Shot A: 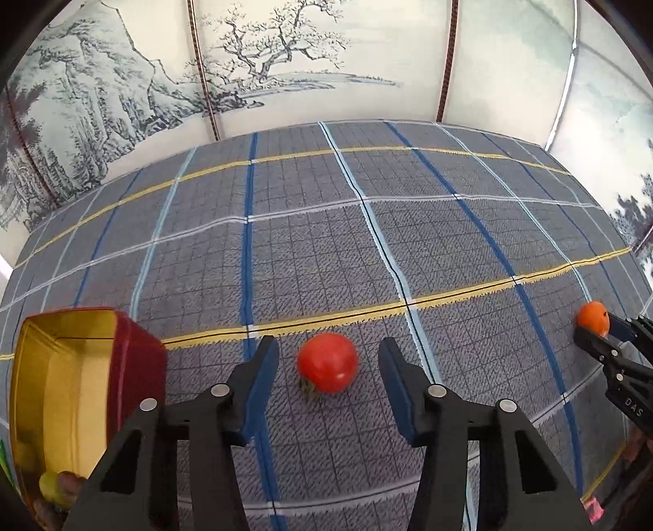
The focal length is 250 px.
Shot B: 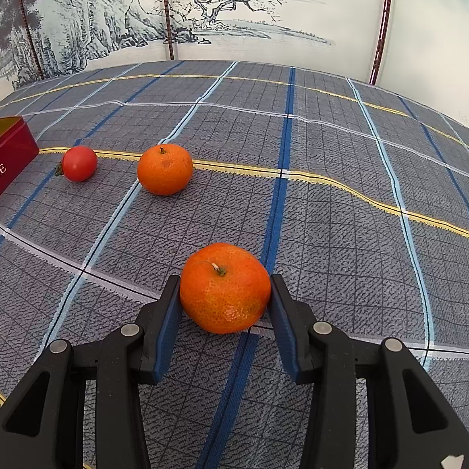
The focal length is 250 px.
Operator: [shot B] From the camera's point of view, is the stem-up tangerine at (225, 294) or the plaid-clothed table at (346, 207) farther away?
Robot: The plaid-clothed table.
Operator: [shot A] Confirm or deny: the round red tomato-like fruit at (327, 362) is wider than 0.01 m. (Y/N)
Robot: Y.
